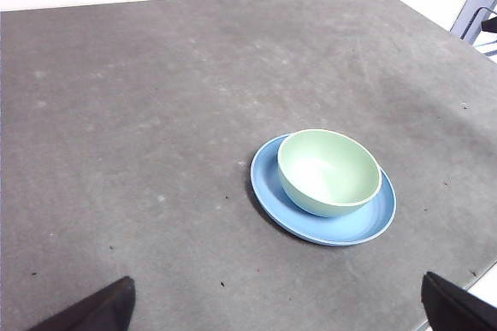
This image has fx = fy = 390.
hmm, the bowl near [329, 170]... left of my hand or right?
right
How far away from the viewer does the plate near [375, 218] sit (cm)? Leave out the unit.
50.8
Tell me whether the jaws would still fall short of the bowl near [329, 170] once pushed 90 cm along their axis.
nope
how far left or right do the fingers have to go to be in line with the plate near [375, 218]
In cm, please.
12.3 to the right
